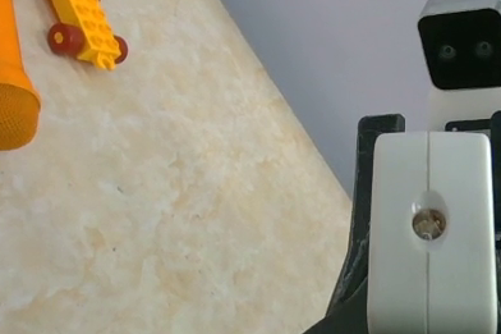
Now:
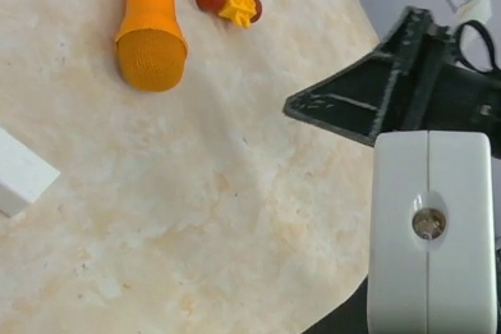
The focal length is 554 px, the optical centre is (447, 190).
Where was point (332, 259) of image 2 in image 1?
[230, 301]
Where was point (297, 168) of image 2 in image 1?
[182, 211]
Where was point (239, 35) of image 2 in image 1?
[103, 77]
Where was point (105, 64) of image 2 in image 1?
out of view
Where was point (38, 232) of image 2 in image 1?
out of view
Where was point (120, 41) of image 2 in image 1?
out of view
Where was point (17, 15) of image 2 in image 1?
out of view
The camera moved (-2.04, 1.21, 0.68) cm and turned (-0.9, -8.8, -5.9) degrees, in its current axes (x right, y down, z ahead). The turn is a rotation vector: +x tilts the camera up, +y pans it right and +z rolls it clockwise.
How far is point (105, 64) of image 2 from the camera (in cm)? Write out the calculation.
Same point in image 1: out of view, so can't triangulate
Depth ≈ 40.9 cm
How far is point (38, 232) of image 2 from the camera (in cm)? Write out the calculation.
Same point in image 1: out of view, so can't triangulate
Depth ≈ 32.8 cm
